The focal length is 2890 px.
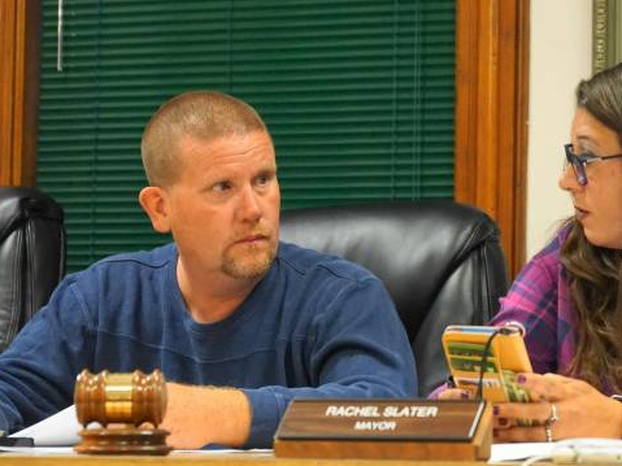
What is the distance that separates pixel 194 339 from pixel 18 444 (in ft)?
3.68

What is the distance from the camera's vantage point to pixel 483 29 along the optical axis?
21.9ft

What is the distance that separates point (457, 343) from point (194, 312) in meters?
1.21

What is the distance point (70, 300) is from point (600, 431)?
1331 millimetres

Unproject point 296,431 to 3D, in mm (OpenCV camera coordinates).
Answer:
(-13, 175, 2540)

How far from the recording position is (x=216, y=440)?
3.51 meters

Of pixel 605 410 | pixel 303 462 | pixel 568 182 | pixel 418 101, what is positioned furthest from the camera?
pixel 418 101

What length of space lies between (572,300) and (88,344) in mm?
758

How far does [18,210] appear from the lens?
565 centimetres

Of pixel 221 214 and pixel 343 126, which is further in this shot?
pixel 343 126

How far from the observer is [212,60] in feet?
23.8

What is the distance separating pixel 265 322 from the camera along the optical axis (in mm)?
4335

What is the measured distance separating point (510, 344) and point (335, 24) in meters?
3.85

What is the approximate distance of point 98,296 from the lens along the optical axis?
4544 millimetres

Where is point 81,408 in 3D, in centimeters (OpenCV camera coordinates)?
(-21, 16, 264)

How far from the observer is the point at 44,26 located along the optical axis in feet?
24.8

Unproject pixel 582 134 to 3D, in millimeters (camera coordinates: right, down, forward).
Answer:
(400, -145, 4242)

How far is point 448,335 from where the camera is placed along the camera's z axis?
328cm

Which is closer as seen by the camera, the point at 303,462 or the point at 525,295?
the point at 303,462

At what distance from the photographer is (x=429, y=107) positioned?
22.5 feet

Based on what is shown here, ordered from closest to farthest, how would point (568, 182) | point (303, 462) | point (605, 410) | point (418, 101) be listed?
point (303, 462) → point (605, 410) → point (568, 182) → point (418, 101)

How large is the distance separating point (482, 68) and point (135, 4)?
3.82 feet

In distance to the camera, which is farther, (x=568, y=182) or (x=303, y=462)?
(x=568, y=182)
